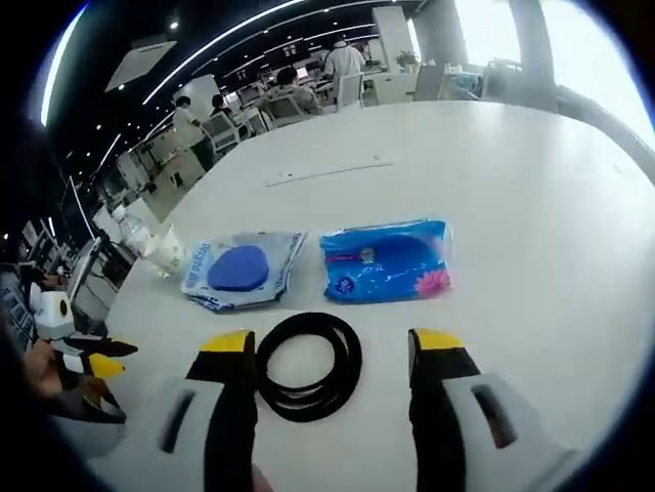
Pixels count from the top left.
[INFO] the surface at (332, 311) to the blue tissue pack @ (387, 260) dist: 7.7 cm
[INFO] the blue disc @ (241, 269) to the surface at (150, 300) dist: 26.0 cm
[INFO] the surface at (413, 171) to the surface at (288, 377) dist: 36.2 cm
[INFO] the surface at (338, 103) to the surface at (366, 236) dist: 173.1 cm
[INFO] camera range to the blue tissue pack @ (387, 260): 21.8 cm
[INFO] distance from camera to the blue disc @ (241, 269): 27.7 cm
